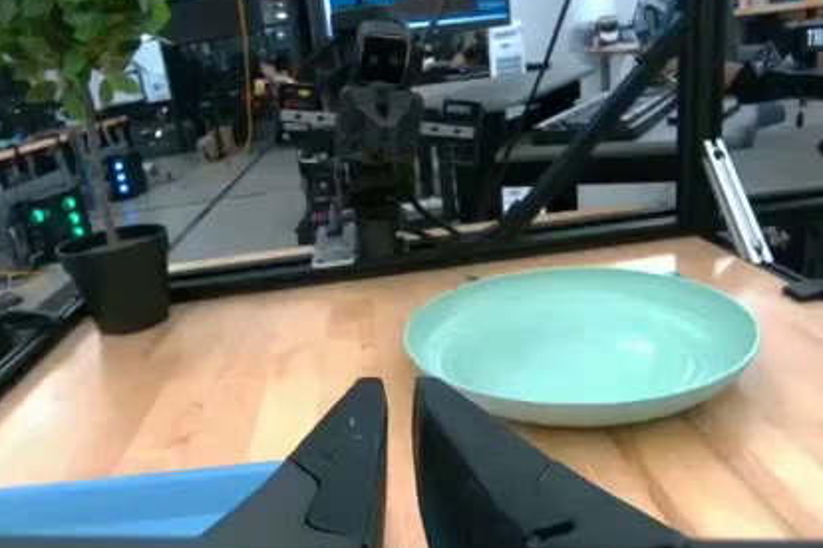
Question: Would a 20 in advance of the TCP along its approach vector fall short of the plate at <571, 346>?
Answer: no

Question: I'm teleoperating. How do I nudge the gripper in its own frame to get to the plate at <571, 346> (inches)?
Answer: right: 6.9 in, down: 5.9 in and forward: 14.7 in

